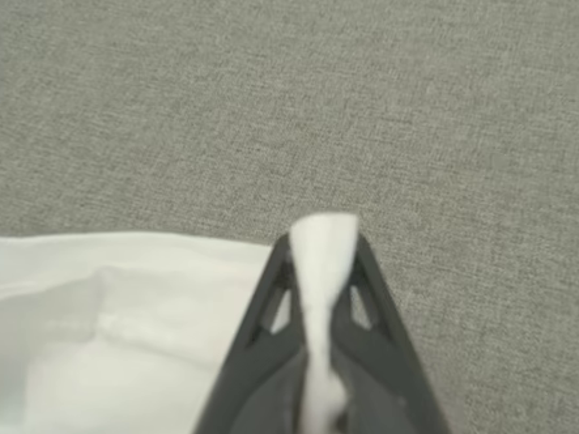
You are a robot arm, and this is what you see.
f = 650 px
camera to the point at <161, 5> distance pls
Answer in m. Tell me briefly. 0.266 metres from the camera.
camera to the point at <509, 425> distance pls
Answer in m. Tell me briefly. 0.164 metres from the camera.
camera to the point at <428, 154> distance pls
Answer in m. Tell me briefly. 0.207 metres from the camera.
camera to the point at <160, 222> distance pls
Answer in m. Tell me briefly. 0.209 metres from the camera.
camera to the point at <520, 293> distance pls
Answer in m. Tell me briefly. 0.180 metres from the camera.
